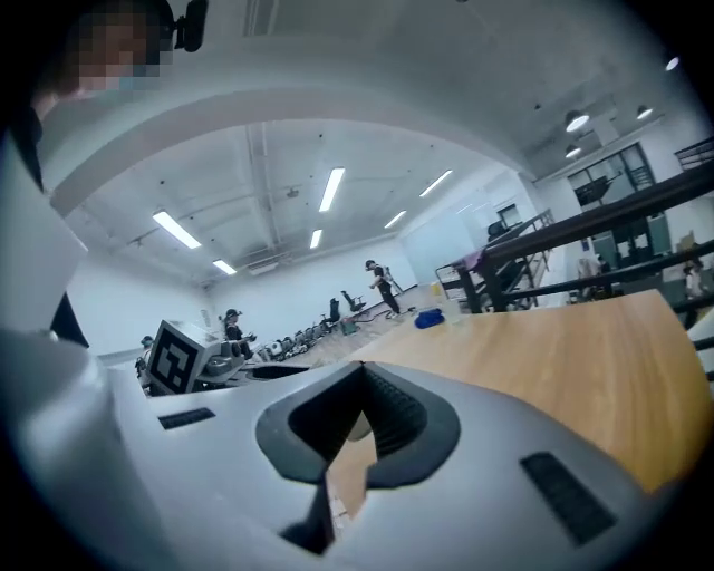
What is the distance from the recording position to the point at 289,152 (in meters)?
2.453

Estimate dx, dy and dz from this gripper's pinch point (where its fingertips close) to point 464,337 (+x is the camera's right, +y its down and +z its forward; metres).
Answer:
(0.430, 0.177, 0.494)

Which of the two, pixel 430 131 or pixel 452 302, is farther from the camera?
pixel 430 131

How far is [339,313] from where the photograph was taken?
20.371 ft

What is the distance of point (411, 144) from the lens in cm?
340.6

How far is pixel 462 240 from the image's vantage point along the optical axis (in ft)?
17.092

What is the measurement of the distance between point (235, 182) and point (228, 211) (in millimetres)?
891

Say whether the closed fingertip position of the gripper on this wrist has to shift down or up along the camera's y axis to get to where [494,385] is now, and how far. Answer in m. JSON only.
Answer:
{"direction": "down", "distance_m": 0.206}

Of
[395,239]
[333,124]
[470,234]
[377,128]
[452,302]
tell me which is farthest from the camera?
[395,239]

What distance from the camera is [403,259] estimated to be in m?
7.267

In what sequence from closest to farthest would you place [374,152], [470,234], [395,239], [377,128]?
[377,128], [374,152], [470,234], [395,239]

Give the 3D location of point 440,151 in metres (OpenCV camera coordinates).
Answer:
(2.322, -3.774, 3.918)

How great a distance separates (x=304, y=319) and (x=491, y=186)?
25.185ft

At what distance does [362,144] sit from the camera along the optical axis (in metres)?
2.990

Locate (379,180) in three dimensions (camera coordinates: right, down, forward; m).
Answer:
(0.559, -2.872, 4.377)

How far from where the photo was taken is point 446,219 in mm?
5420

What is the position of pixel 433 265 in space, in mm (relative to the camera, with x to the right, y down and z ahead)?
(2914, -584, 6385)

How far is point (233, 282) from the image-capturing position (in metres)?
5.375

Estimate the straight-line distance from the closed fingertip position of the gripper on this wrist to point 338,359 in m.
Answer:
3.245

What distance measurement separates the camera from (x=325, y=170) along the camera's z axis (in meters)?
3.338

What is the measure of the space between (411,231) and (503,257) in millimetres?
6481

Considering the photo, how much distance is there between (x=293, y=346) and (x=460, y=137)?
6.306 m

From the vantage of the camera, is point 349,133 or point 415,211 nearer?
point 349,133

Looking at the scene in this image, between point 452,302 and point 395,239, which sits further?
point 395,239

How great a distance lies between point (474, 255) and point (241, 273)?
691.8cm

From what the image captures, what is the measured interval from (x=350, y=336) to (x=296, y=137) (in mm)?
4436

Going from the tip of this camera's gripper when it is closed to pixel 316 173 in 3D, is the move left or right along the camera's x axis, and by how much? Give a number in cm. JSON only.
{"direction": "left", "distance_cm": 96.9}
